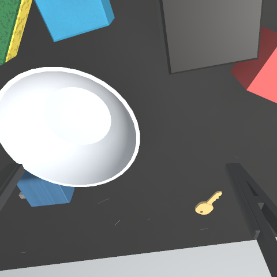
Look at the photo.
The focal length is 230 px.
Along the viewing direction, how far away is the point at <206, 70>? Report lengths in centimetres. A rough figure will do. Approximately 19 cm.
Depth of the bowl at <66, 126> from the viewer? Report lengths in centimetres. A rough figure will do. Approximately 22 cm.
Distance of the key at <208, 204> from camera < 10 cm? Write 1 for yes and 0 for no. 0
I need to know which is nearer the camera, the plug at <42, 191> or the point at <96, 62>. The point at <96, 62>.
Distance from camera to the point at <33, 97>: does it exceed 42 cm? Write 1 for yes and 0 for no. 0
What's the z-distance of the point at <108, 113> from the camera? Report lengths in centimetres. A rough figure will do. Approximately 21 cm.
